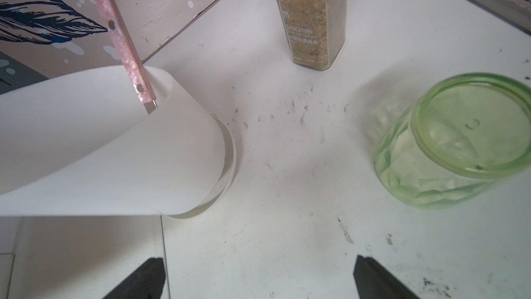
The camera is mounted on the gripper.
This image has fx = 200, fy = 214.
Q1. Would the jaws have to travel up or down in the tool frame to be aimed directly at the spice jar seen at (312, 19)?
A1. up

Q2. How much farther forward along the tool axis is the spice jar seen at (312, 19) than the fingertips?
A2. approx. 14.2 centimetres

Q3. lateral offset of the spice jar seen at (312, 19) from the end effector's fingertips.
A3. right 4.5 centimetres

